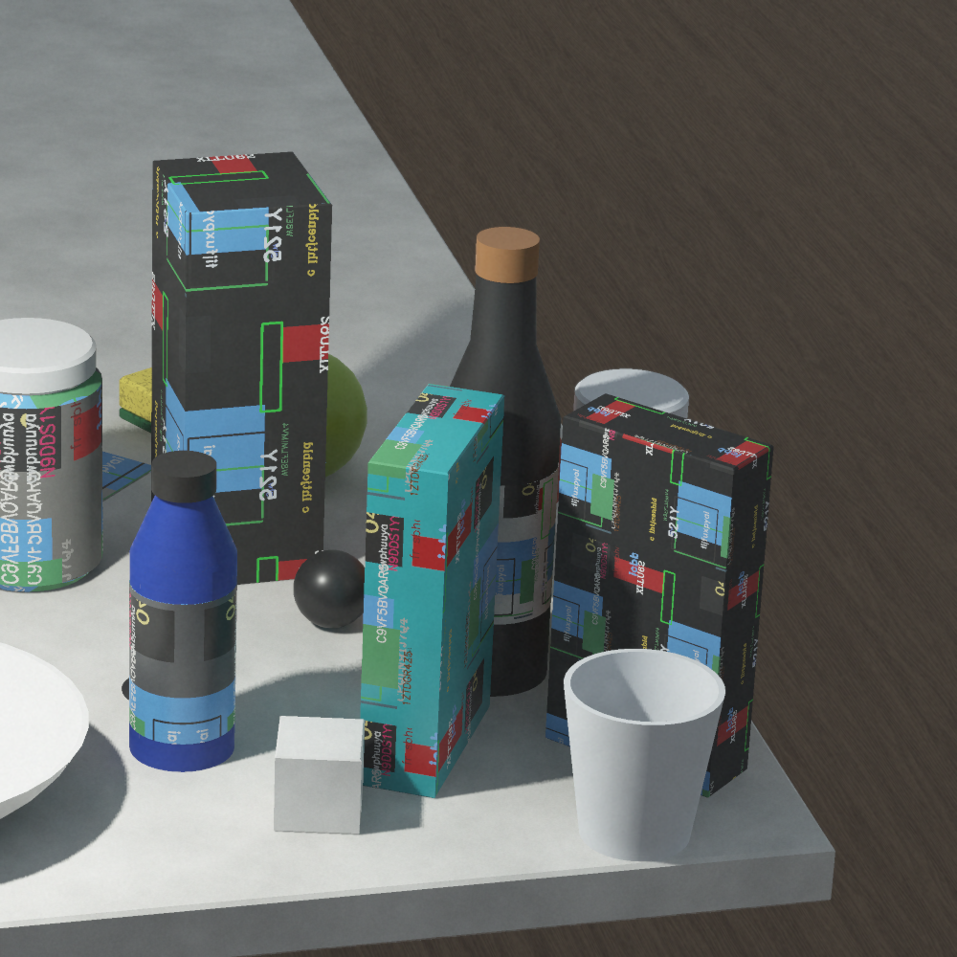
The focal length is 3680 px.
Question: Given 0.83 m, is the box at pixel (430, 588) nearer the camera than that?
1. No
2. Yes
Answer: 1

Question: From the camera, how far is the spot at (263, 64)?
1. 1.42 m
2. 2.69 m
Answer: 2

Question: Which of the spot at (141, 169) or the bottle at pixel (183, 621) is the shorter distance from the camera?
1. the bottle at pixel (183, 621)
2. the spot at (141, 169)
Answer: 1

Question: how far the cup at pixel (640, 748) from the box at pixel (430, 588)
1. 0.48 m
2. 0.12 m
3. 0.06 m
4. 0.24 m
Answer: 2

Question: I'd like to know the distance between the spot at (141, 169) and the bottle at pixel (183, 621).
1. 0.83 m
2. 1.42 m
3. 2.42 m
4. 4.15 m
Answer: 1

